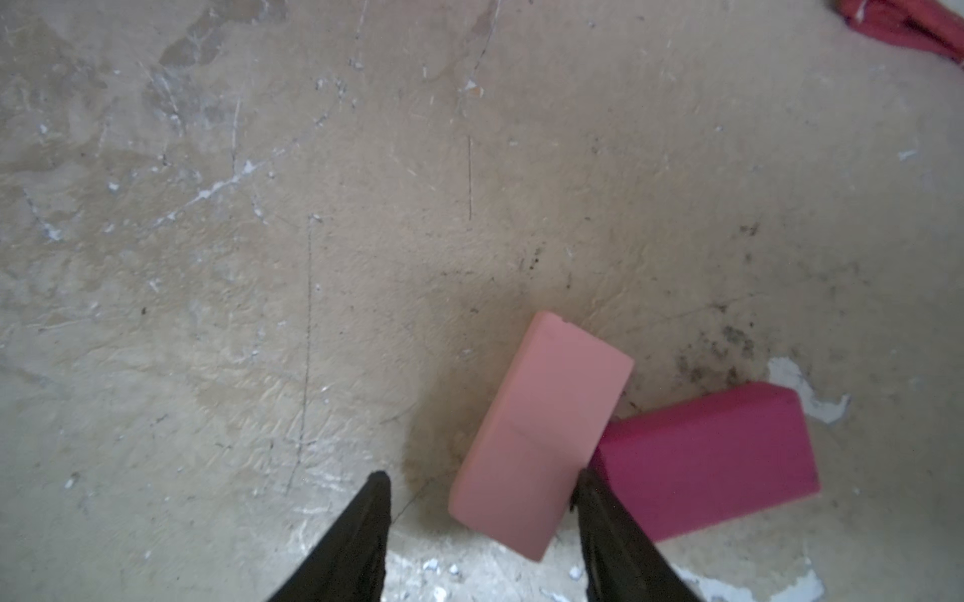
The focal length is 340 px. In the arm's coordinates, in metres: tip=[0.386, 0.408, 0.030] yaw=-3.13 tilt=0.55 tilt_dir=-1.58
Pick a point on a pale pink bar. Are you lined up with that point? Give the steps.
Pale pink bar: at (540, 431)
Where the gripper would land: (477, 493)
Gap right in the picture ≈ 0.017 m
Gap up in the picture ≈ 0.016 m
Picture right, in the arm's axes = (cos(yaw), sin(yaw)) = (cos(-3.13), sin(-3.13)) = (-1.000, -0.012)
Picture up, in the arm's axes = (-sin(yaw), cos(yaw)) = (0.012, -1.000)
Move = gap right × picture right + gap up × picture up = 0.017 × (-1.000, -0.012) + 0.016 × (0.012, -1.000) = (-0.017, -0.016) m
New position = tip + move = (0.386, 0.408) + (-0.017, -0.016) = (0.369, 0.392) m
Length of the move = √((-0.017)² + (-0.016)²) = 0.023 m
Lined up (within 0.02 m)? 0.023 ≥ 0.02, so no
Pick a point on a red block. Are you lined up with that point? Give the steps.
Red block: at (711, 458)
Where the gripper would land: (477, 493)
Gap right in the picture ≈ 0.066 m
Gap up in the picture ≈ 0.008 m
Picture right, in the arm's axes = (cos(yaw), sin(yaw)) = (cos(-3.13), sin(-3.13)) = (-1.000, -0.012)
Picture up, in the arm's axes = (-sin(yaw), cos(yaw)) = (0.012, -1.000)
Move = gap right × picture right + gap up × picture up = 0.066 × (-1.000, -0.012) + 0.008 × (0.012, -1.000) = (-0.066, -0.009) m
New position = tip + move = (0.386, 0.408) + (-0.066, -0.009) = (0.320, 0.399) m
Length of the move = √((-0.066)² + (-0.009)²) = 0.067 m
Lined up (within 0.02 m)? 0.067 ≥ 0.02, so no
